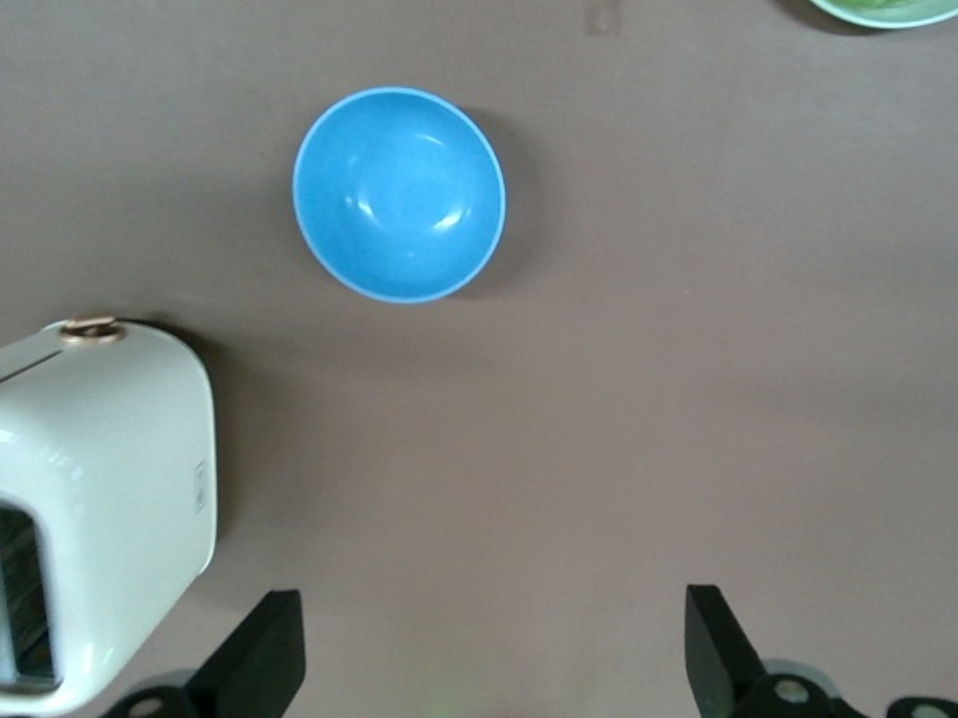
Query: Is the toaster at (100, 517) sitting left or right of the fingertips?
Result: Left
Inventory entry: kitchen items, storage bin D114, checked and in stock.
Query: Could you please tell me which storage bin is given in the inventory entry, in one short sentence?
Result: The storage bin is D114.
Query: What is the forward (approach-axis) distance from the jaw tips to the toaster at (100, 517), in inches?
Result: 8.2 inches
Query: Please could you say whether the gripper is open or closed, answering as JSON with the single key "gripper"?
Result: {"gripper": "open"}
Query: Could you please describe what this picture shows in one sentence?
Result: A blue bowl sits on a plain greyish-brown surface, with a glossy white rounded appliance at the left, part of a pale green dish at the top right, and two dark gripper fingers at the bottom.
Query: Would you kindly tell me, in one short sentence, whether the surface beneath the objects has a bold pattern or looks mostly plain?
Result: It looks mostly plain, with no bold pattern.
